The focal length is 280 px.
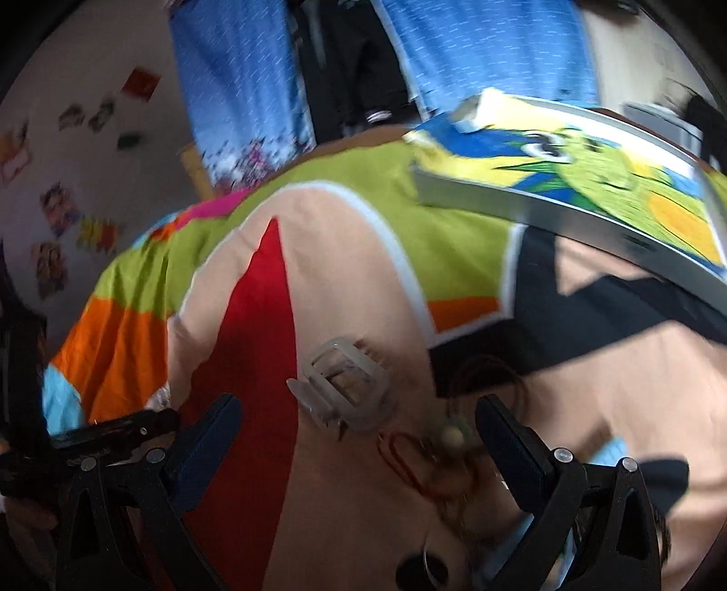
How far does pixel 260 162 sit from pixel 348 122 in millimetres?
423

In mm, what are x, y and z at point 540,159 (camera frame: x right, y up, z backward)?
(184, 159, -204)

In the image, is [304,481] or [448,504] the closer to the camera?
[448,504]

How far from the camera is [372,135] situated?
34.4 cm

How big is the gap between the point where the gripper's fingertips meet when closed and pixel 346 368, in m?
0.048

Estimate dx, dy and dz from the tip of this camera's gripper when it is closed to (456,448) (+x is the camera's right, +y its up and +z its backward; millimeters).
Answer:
(51, -34, -3)

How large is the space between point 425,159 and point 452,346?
14.8 centimetres

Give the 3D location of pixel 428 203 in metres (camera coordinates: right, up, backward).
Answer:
(0.058, 0.093, -0.213)

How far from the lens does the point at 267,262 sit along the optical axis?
0.253m

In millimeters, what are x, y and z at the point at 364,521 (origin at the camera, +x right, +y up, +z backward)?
(3, -107, -118)

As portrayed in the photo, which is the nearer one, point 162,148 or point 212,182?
point 212,182

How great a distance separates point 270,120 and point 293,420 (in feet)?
3.647

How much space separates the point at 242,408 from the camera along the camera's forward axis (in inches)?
7.64

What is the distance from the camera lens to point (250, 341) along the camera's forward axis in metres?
0.226

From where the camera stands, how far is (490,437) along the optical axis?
3.65 inches

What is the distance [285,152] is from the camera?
3.123 feet

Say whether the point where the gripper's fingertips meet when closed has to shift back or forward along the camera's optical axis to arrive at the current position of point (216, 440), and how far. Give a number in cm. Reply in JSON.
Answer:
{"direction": "back", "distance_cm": 4.6}

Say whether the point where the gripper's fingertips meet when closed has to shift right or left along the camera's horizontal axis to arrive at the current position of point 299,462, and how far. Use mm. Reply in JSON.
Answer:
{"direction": "left", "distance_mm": 39}

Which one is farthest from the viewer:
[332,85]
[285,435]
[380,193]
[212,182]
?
[212,182]

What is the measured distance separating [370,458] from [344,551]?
5.8 cm

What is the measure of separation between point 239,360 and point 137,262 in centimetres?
46.3

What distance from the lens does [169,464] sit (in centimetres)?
6.0

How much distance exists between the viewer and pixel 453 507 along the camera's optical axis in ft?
0.400

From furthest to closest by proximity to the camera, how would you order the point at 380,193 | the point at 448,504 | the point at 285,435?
the point at 380,193 > the point at 285,435 > the point at 448,504

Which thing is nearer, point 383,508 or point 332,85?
point 383,508

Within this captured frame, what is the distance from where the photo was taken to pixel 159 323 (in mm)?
314

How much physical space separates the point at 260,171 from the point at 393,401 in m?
1.210
